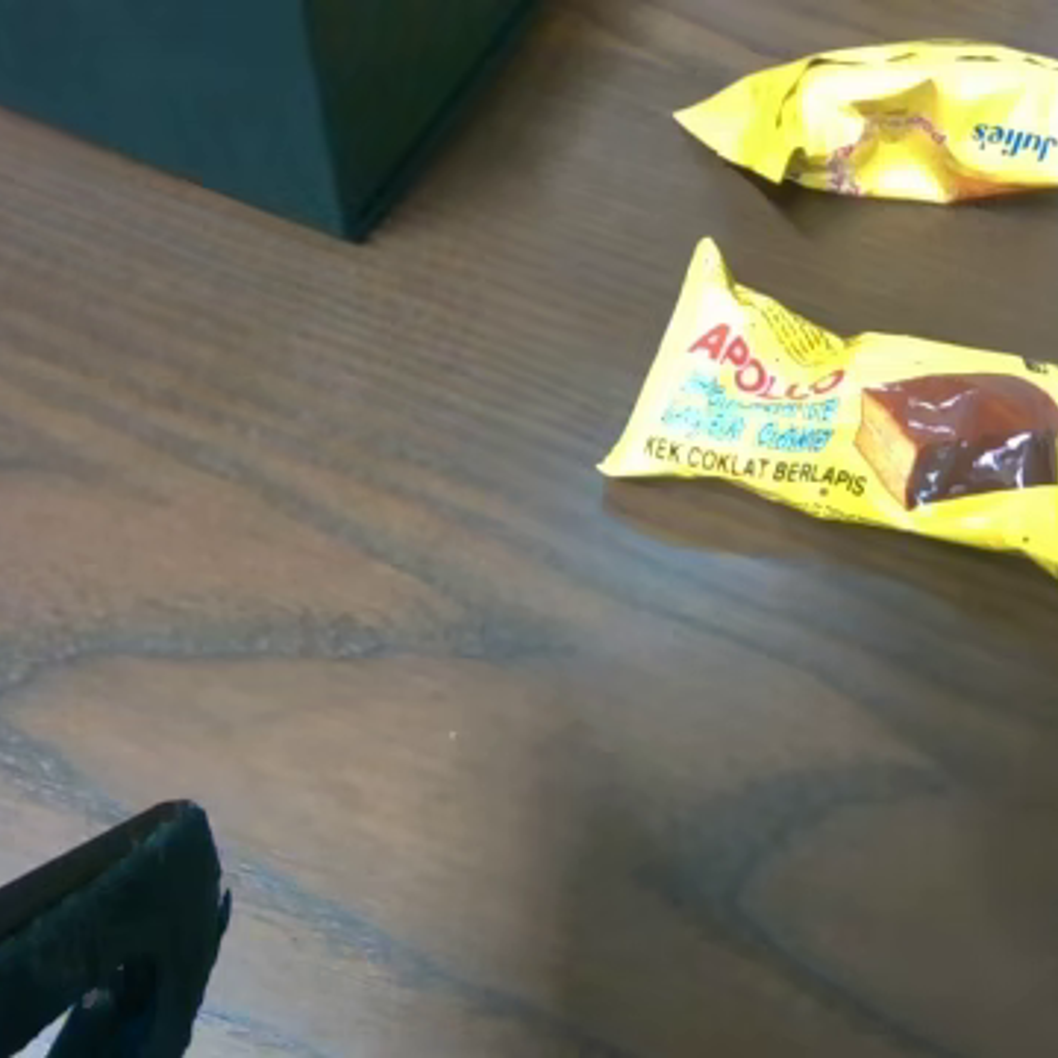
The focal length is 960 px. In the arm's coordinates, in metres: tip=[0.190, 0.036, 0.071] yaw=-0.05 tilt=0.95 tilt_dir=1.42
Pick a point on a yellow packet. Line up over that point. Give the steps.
Yellow packet: at (930, 439)
Where the gripper would land: (600, 954)
Error right in the image: about 0.060 m
Error up in the image: about 0.095 m
Image right, in the arm's axes = (cos(yaw), sin(yaw)) = (cos(-0.05), sin(-0.05)) = (0.999, -0.050)
Image up, in the arm's axes = (-sin(yaw), cos(yaw)) = (0.050, 0.999)
Move = error right * image right + error up * image up = 0.060 * (0.999, -0.050) + 0.095 * (0.050, 0.999) = (0.065, 0.092) m
Target = tip + move = (0.190, 0.036) + (0.065, 0.092) = (0.255, 0.128) m
Length of the move = sqrt(0.065^2 + 0.092^2) = 0.113 m
Lined up to begin with (within 0.02 m)? 0.113 >= 0.02, so no
